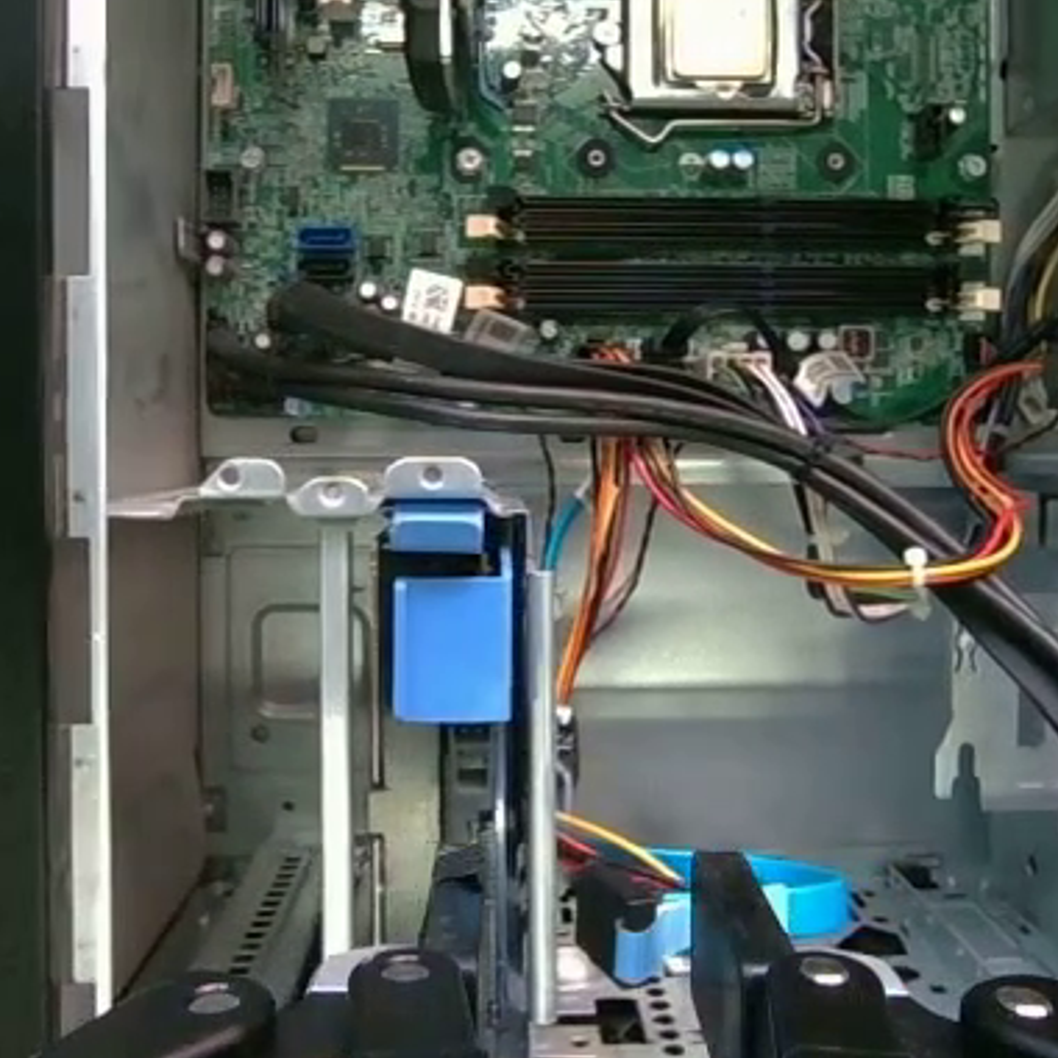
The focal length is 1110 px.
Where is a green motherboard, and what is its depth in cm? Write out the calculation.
Position in the image: (716, 23)
Endpoints: (204, 94), (987, 94)
Size in the image = 987 - 204 = 783 px
Real size ≈ 24.4 cm
Distance = focal length × real size / size in the image = 1110 × 24.4 / 783 = 34.6 cm
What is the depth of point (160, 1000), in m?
0.097
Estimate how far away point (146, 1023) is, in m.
0.093
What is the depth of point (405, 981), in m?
0.101
